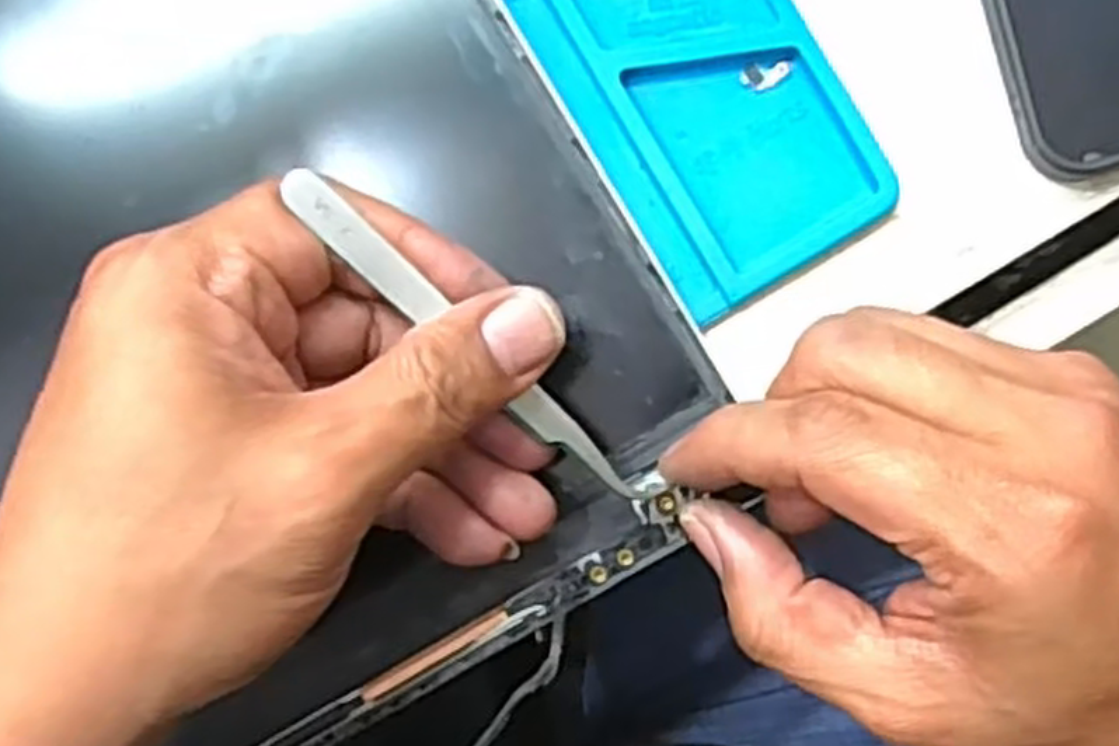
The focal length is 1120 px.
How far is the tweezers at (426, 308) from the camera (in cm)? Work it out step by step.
Edge pixels: (290, 170), (636, 503)
True span across the line of sight ≈ 11.0 cm
Span in the image = √((636 - 290)² + (503 - 170)²) = 480 px
Distance = focal length · true span / span in the image = 1120 · 11.0 / 480 = 25.7 cm
